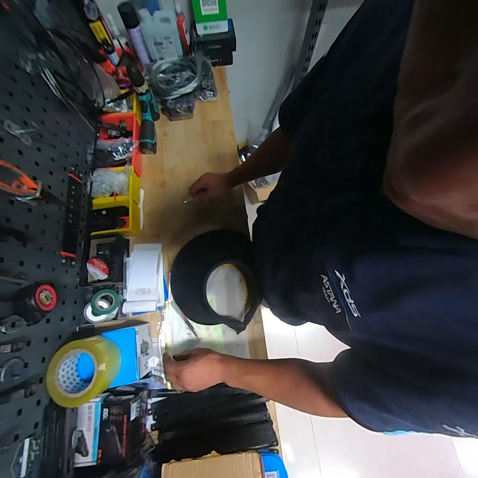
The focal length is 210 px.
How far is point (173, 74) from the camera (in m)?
0.745
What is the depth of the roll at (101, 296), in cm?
56.1
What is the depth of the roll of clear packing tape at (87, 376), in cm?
45.8
